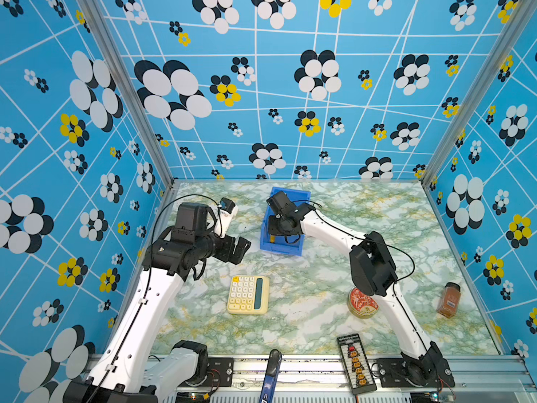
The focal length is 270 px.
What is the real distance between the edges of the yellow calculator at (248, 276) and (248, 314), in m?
0.12
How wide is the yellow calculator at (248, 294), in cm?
13.4
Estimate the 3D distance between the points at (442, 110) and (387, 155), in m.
0.26
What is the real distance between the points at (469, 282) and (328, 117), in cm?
79.1
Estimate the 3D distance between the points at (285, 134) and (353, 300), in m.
0.67
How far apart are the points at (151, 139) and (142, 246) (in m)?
0.42
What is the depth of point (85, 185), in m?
0.74
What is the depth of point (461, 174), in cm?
103.0
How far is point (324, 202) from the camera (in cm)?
115.2
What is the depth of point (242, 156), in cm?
116.8
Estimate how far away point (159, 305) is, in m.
0.45
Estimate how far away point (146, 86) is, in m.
0.93
